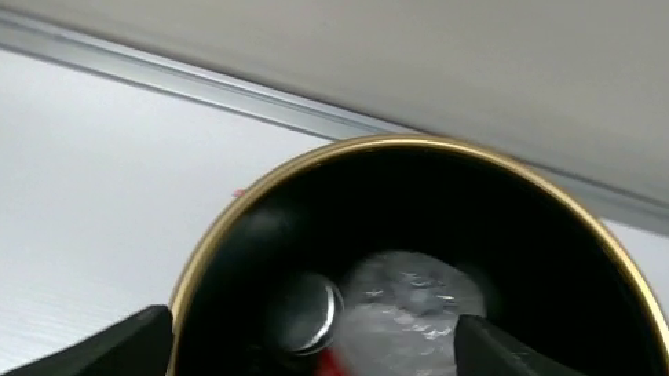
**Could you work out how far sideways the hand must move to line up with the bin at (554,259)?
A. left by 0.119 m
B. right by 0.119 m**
B

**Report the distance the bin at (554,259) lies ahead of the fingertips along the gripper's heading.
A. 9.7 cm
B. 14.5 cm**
A

